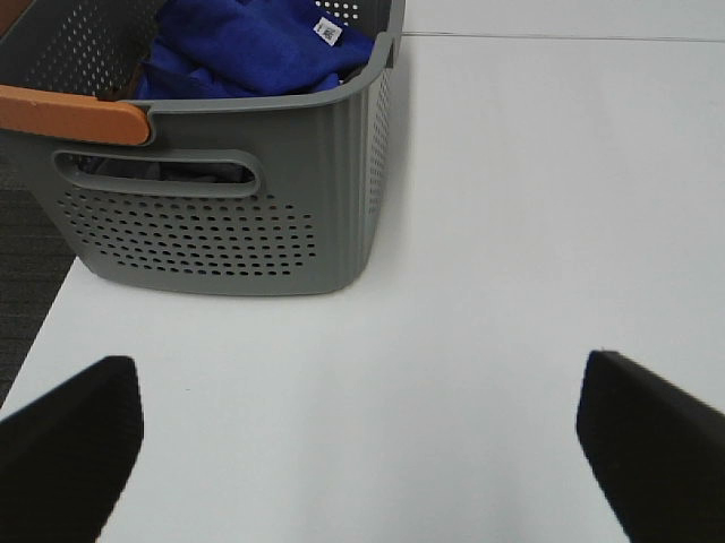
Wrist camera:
Q: Depth to the royal-blue plush towel at (245,48), please. Report lengths in centimetres. Just the number.
A: 48
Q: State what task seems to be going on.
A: Possibly handling laundry.
Q: Measured from the camera, is the grey perforated basket at (225,216) farther than point (255,33)?
A: No
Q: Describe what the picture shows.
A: A grey perforated basket with an orange handle holds blue cloth on a white surface, with two dark gripper fingers in the lower corners.
Q: What's the range from the camera to the orange handle at (71,113) in centimetres? Just the number.
A: 29
Q: the depth at point (100,335) in centimetres? Just the number.
A: 42
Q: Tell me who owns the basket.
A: Can't tell from the photo.
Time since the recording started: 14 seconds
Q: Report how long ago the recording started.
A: 14 seconds
